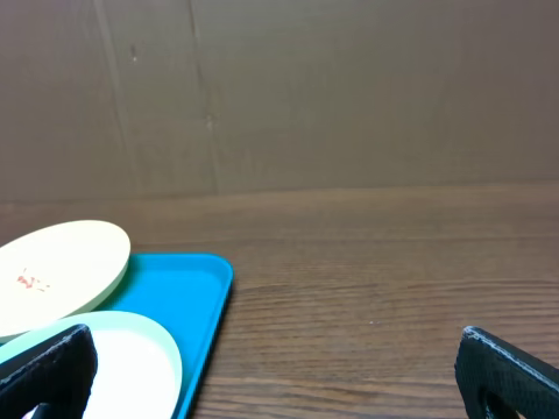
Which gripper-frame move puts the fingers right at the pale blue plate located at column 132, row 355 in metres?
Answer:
Left 0.124 meters, down 0.181 meters and forward 0.171 meters
